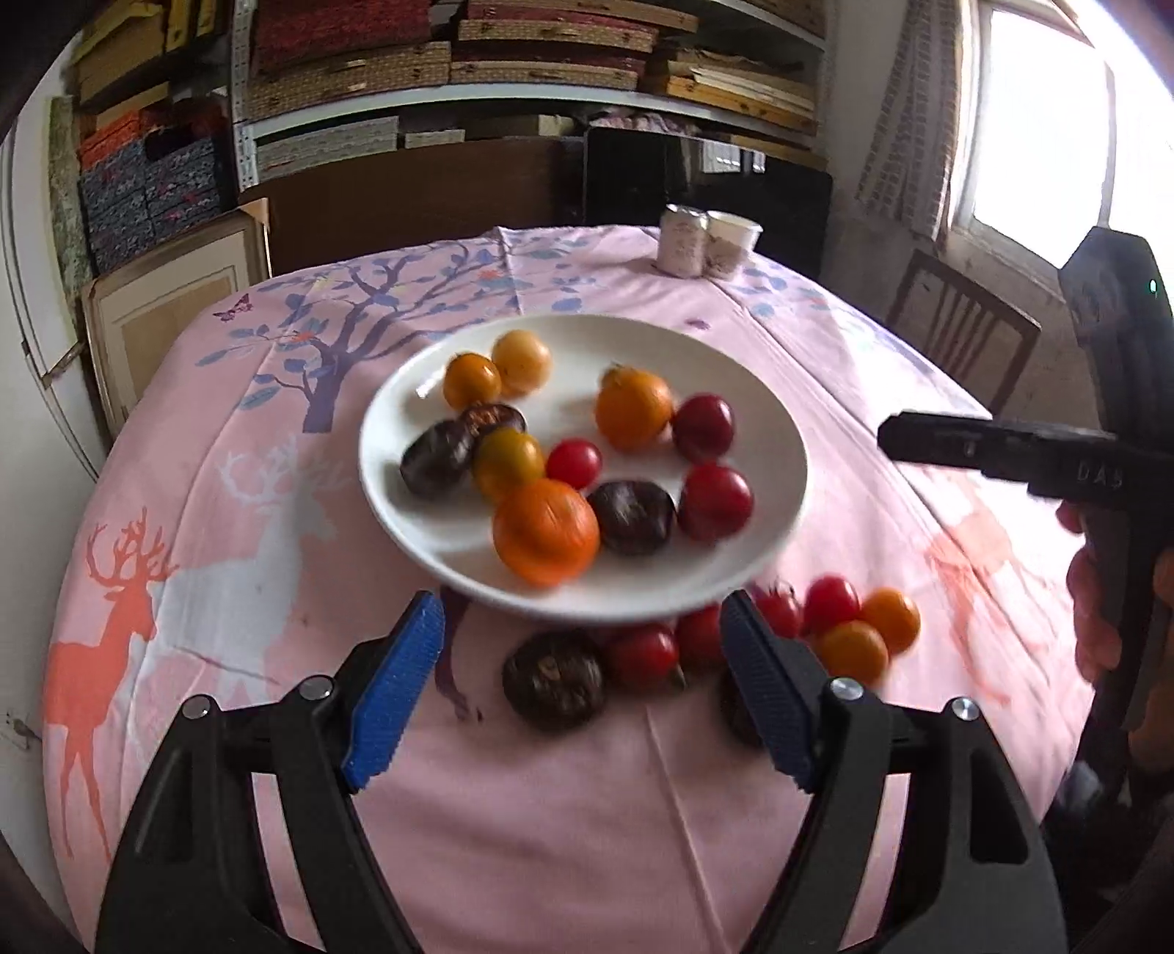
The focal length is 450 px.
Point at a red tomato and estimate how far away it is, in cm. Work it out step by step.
Pixel: (577, 461)
Edges: (551, 452), (599, 472)
Size in the image = √((599 − 551)² + (472 − 452)²) = 52 px
Real size ≈ 2.7 cm
Distance = focal length × real size / size in the image = 450 × 2.7 / 52 = 23.4 cm
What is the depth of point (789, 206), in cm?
121.4
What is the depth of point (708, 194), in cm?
112.4
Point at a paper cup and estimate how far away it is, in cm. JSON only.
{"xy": [731, 240], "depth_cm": 50.2}
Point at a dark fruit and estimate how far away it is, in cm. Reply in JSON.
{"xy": [552, 680], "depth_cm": 15.5}
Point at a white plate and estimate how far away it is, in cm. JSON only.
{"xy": [446, 538], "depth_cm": 21.1}
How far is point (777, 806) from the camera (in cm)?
13.4
